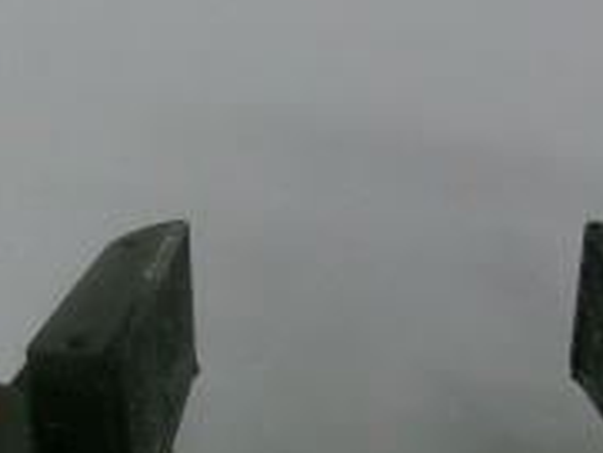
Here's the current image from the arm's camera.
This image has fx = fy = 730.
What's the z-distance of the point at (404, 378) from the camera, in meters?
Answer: It's 0.121 meters away.
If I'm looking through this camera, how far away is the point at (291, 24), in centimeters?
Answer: 17.0 centimeters or so.
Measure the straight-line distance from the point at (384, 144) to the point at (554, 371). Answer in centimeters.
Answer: Looks like 5.6 centimeters.
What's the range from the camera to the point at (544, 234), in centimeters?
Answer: It's 13.6 centimeters away.
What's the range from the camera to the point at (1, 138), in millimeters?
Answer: Roughly 154 millimeters.
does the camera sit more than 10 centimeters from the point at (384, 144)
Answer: Yes
